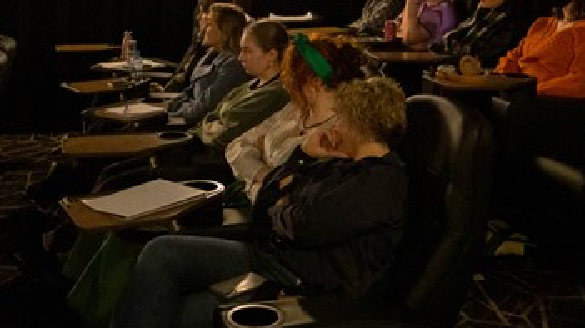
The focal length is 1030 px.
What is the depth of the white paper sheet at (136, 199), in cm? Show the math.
Edges: (81, 201), (206, 193)
True size: about 38.0 cm
Apparent size = sqrt((206 - 81)^2 + (201 - 193)^2) = 125 px
Depth = focal length * true size / apparent size = 1030 * 38.0 / 125 = 313.1 cm
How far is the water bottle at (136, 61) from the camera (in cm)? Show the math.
Edges: (133, 39), (137, 82)
True size: about 27.9 cm
Apparent size = sqrt((137 - 133)^2 + (82 - 39)^2) = 43 px
Depth = focal length * true size / apparent size = 1030 * 27.9 / 43 = 668.3 cm
